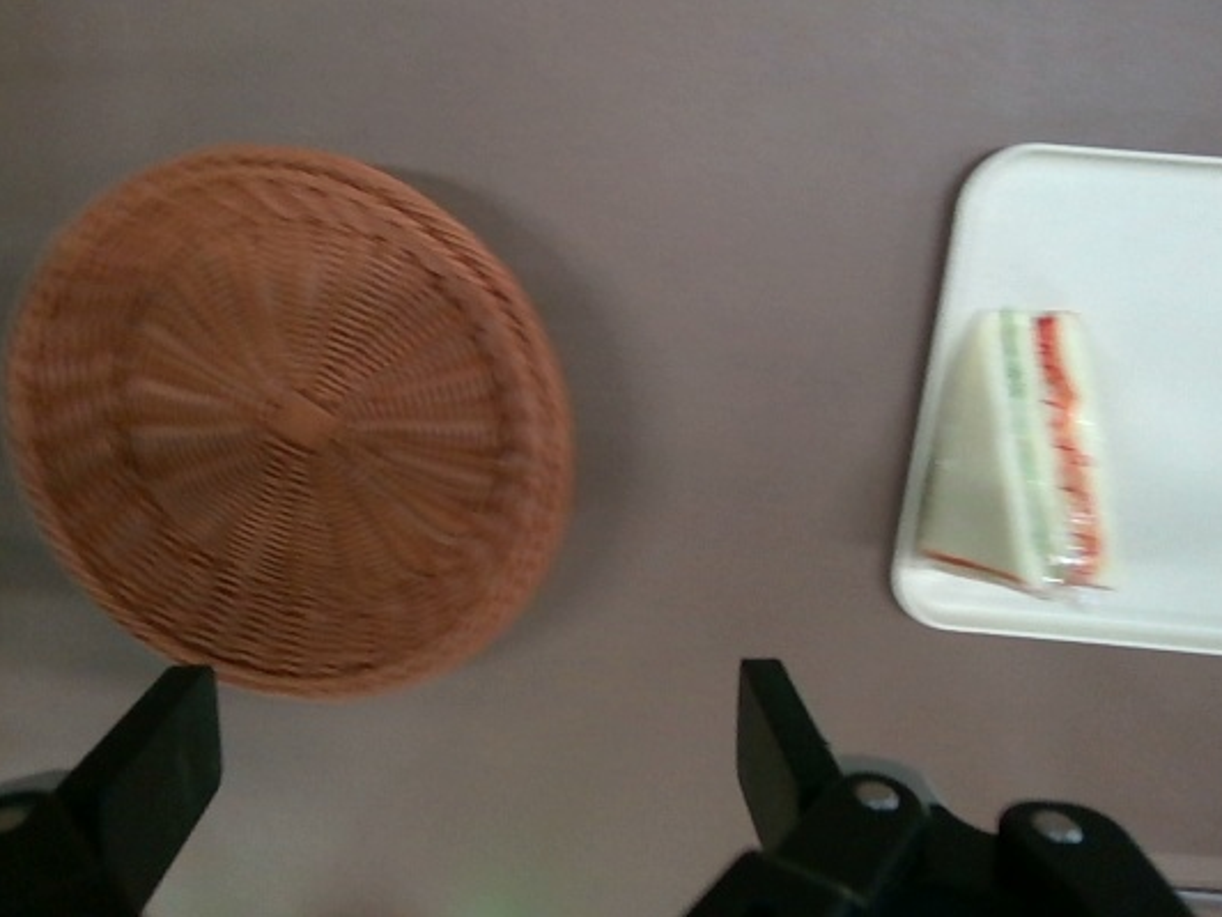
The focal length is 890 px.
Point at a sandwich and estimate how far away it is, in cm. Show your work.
Pixel: (1025, 453)
Edges: (933, 452), (1099, 452)
Apparent size = 1099 - 933 = 166 px
Actual size ~ 8.1 cm
Depth = focal length * actual size / apparent size = 890 * 8.1 / 166 = 43.4 cm
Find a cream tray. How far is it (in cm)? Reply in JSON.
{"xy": [1195, 274], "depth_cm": 44.9}
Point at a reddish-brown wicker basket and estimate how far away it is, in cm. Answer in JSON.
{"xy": [290, 419], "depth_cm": 48.7}
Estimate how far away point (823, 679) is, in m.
0.52
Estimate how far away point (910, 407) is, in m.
0.48
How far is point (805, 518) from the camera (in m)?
0.50
